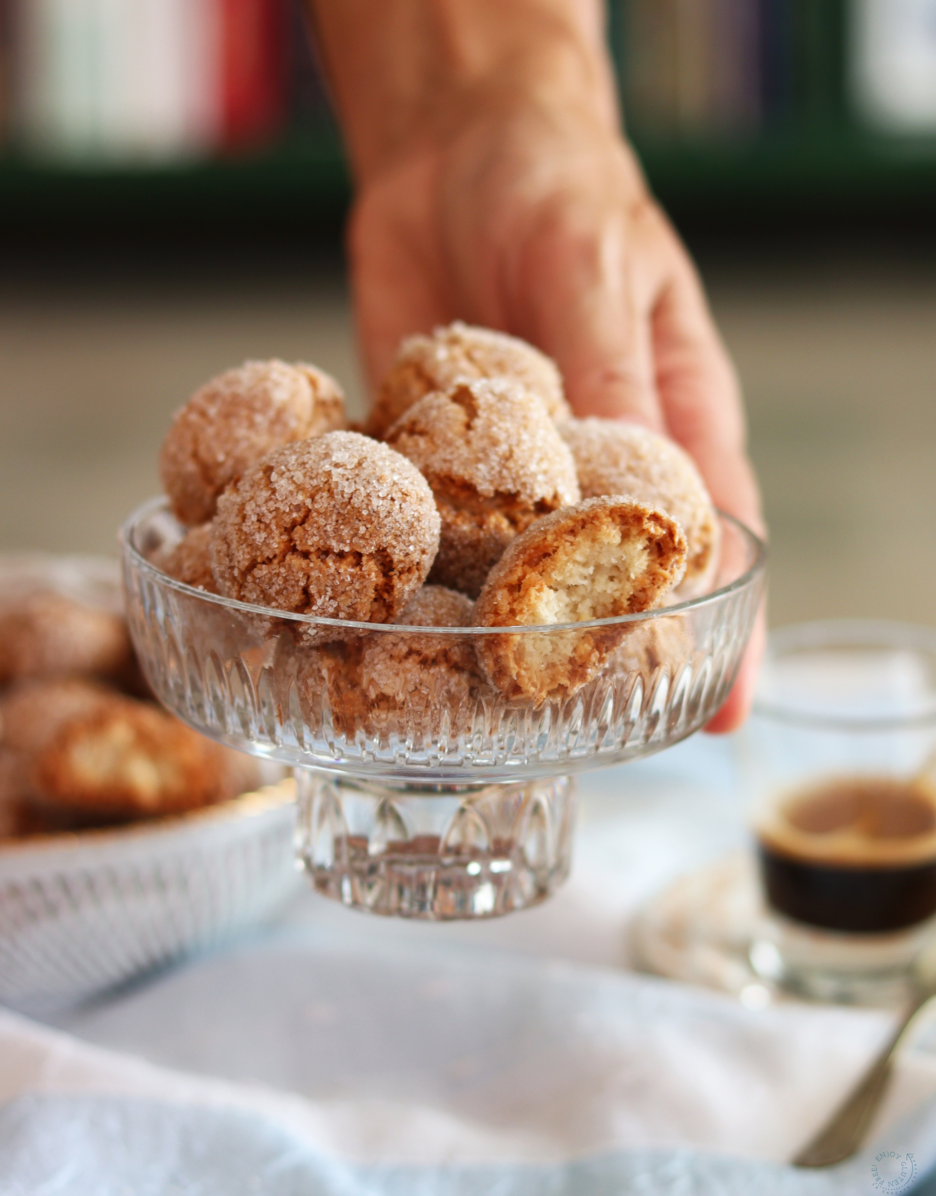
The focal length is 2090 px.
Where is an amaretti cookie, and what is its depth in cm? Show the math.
Position in the image: (328, 530)
Edge pixels: (210, 542), (438, 518)
Size in pixels = √((438 - 210)² + (542 - 518)²) = 229 px
True size ≈ 4.2 cm
Depth = focal length · true size / size in pixels = 2090 · 4.2 / 229 = 38.3 cm
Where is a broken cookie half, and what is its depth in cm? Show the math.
Position in the image: (573, 592)
Edge pixels: (489, 678), (661, 511)
Size in pixels = √((661 - 489)² + (678 - 511)²) = 240 px
True size ≈ 4.3 cm
Depth = focal length · true size / size in pixels = 2090 · 4.3 / 240 = 37.4 cm
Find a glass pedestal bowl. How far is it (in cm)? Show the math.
Position in the image: (433, 720)
Edge pixels: (156, 691), (696, 729)
Size in pixels = √((696 - 156)² + (729 - 691)²) = 541 px
True size ≈ 10.1 cm
Depth = focal length · true size / size in pixels = 2090 · 10.1 / 541 = 39.0 cm
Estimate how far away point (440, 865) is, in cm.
42.7
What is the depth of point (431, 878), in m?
0.427
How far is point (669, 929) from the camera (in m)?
0.556
